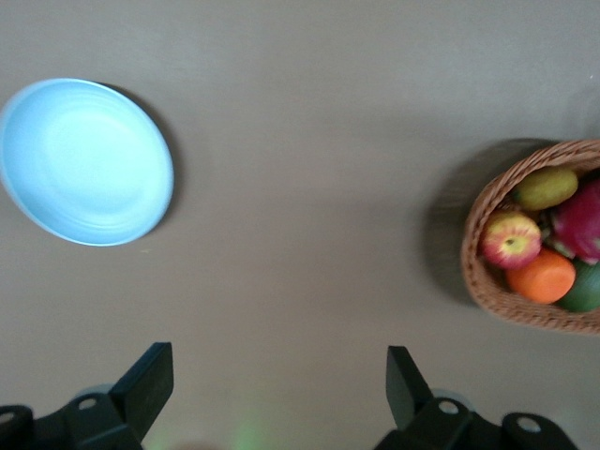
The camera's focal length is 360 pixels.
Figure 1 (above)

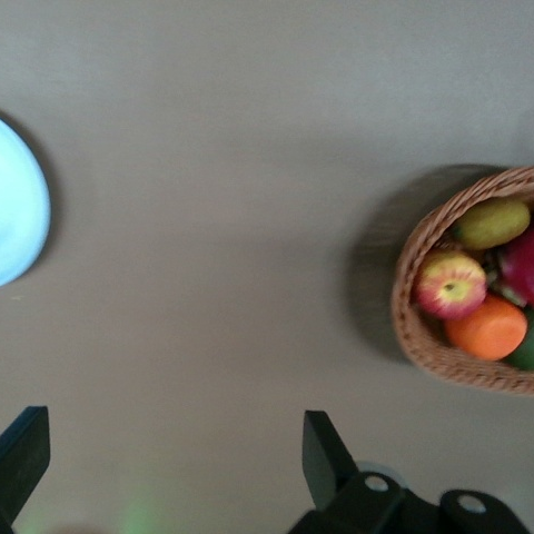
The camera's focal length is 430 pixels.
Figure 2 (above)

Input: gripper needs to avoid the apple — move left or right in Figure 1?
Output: Left
